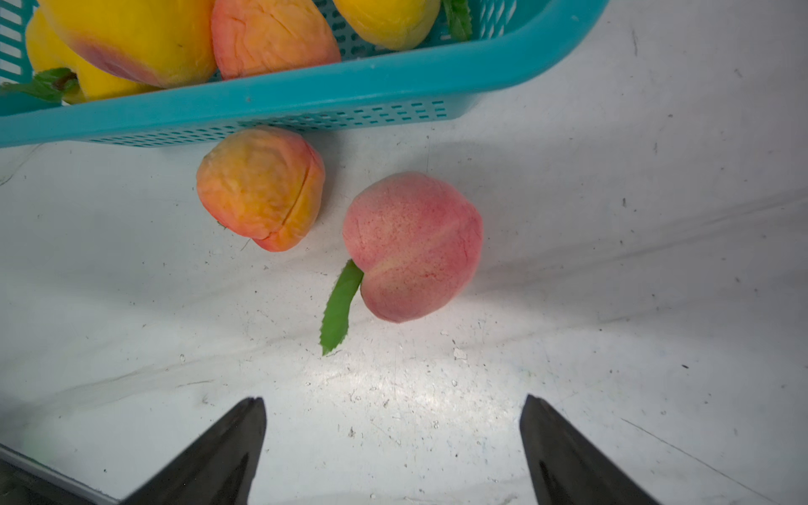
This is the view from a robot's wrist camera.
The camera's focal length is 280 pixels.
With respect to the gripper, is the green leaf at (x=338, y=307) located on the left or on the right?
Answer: left
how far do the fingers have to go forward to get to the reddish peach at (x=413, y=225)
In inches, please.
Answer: 2.3 inches
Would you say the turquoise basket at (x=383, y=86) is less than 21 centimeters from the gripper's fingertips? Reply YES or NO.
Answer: YES
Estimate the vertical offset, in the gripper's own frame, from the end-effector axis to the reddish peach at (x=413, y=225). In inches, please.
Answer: 1.6 inches up
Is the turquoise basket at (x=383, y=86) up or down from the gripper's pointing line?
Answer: up
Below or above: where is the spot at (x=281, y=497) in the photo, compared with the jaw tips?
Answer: below
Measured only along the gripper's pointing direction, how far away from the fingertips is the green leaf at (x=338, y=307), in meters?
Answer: 0.047 meters
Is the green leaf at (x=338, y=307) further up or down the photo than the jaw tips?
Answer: up
